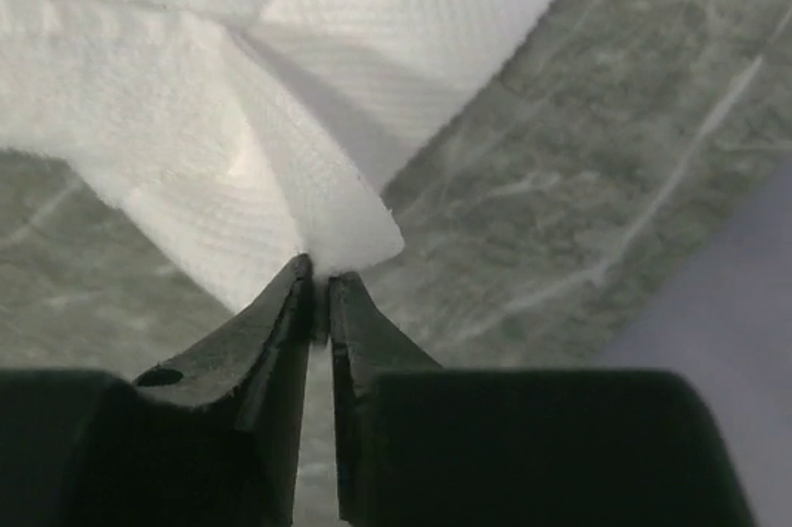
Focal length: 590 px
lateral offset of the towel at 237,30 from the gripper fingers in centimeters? 2.5 cm left
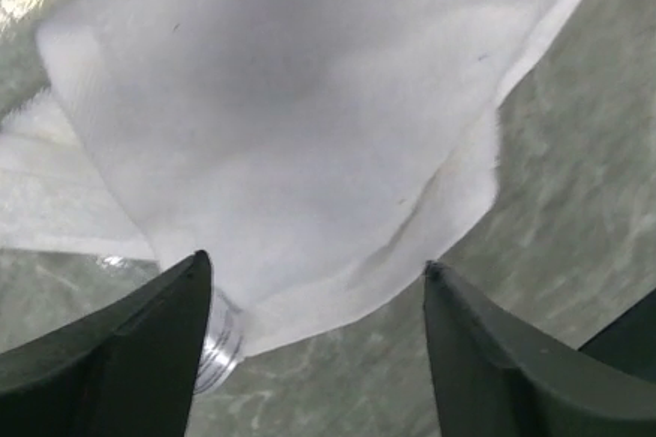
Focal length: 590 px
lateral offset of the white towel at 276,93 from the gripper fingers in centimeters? 2.1 cm left
